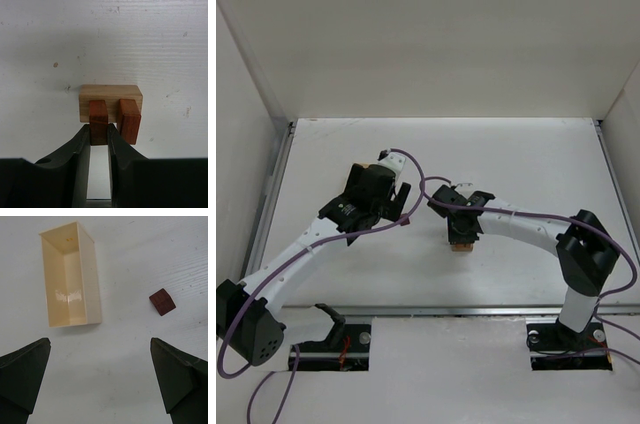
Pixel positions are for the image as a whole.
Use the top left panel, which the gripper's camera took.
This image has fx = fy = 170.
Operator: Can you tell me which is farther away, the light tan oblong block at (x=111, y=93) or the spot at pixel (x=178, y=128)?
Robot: The spot at pixel (x=178, y=128).
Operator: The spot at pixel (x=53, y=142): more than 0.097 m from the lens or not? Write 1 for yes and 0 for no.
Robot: 1
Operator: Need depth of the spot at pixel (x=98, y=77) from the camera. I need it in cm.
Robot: 17.9 cm.
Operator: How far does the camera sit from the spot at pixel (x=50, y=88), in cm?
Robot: 18.4 cm.
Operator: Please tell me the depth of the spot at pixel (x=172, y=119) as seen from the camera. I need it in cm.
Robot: 20.2 cm.
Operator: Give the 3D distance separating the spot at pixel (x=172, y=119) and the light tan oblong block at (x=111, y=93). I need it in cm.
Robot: 8.9 cm.
